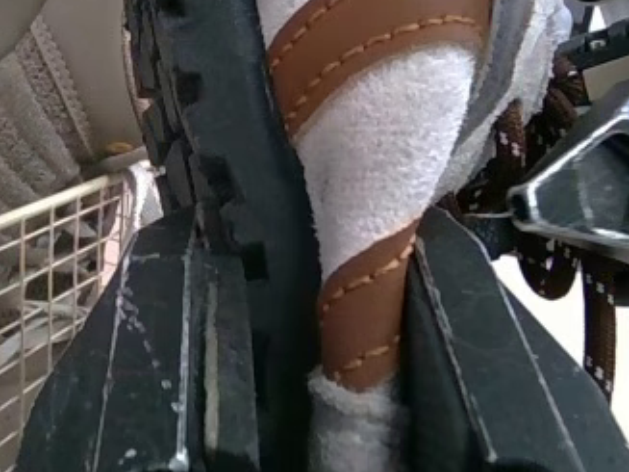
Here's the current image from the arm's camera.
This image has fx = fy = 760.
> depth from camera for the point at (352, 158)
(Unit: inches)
Approximately 2.9 inches
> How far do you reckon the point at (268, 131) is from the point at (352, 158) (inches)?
Approximately 0.4 inches
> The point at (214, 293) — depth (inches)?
Approximately 2.9 inches
